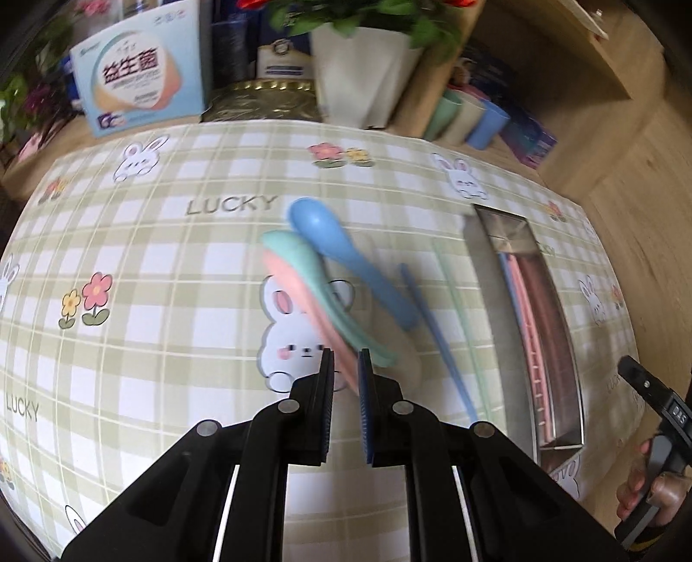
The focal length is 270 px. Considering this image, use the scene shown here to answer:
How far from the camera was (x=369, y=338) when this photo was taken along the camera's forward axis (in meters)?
0.187

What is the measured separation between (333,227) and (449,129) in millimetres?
368

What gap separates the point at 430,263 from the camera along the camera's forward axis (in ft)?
0.823

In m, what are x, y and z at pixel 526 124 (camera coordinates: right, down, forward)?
(0.451, -0.403, 0.449)

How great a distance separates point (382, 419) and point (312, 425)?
0.85 inches

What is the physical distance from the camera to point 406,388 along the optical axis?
0.597ft

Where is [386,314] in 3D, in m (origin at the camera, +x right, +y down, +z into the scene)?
(0.035, 0.022, 0.215)

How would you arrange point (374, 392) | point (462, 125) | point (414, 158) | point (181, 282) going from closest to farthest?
point (374, 392) < point (181, 282) < point (414, 158) < point (462, 125)

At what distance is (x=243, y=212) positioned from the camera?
0.770 ft

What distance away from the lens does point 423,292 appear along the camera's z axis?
0.234 m

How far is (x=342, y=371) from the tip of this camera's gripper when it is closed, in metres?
0.059

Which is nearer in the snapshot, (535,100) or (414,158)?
(414,158)

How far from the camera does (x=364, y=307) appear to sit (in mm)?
216

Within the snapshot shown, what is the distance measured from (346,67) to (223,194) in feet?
0.772

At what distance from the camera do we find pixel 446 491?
0.145 feet

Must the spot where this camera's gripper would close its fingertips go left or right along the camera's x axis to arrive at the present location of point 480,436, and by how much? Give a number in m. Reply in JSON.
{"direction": "right", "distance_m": 0.041}

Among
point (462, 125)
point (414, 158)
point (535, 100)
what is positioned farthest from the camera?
point (535, 100)

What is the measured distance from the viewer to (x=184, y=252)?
20.4cm

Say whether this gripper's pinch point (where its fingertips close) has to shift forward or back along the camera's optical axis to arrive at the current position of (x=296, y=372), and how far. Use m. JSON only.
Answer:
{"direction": "forward", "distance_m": 0.051}

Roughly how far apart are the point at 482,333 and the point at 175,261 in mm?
290

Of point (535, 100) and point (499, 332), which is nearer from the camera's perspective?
point (499, 332)

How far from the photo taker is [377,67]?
0.259m

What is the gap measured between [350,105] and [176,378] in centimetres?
40.3

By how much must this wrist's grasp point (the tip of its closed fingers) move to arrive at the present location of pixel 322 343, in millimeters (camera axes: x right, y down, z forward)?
(-16, 7, 65)

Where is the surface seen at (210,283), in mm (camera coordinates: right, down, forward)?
(-109, -3, 198)

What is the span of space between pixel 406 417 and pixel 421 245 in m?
0.212

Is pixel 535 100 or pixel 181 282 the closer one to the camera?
pixel 181 282
